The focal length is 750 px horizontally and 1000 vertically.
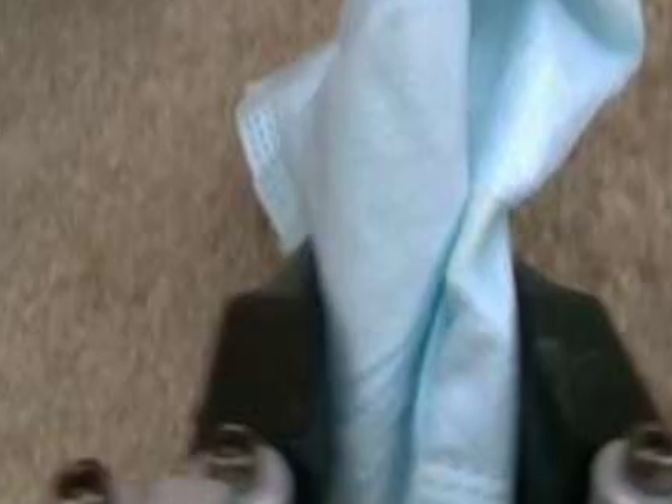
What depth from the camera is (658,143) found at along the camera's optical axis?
154mm

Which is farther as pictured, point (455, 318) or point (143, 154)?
point (143, 154)

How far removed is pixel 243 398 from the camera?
91 millimetres

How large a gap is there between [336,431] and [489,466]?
2.1 centimetres

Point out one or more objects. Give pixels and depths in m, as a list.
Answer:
- pale blue mask (445, 186): 0.101 m

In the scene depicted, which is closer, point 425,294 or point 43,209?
point 425,294

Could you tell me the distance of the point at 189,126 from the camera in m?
0.191

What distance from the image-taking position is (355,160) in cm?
10.3

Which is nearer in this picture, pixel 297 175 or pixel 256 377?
pixel 256 377

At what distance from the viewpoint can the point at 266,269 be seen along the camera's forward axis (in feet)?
0.535

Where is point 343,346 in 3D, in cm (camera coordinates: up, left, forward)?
(-1.0, -0.1, 10.4)

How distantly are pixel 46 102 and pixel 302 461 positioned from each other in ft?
0.508

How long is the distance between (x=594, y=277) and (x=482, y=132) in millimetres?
49

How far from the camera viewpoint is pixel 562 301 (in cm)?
10.2

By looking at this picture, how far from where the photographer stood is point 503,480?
97mm

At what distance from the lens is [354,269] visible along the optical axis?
103mm

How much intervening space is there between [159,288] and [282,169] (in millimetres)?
47

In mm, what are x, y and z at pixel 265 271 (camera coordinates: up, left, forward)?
(-3, 15, 163)
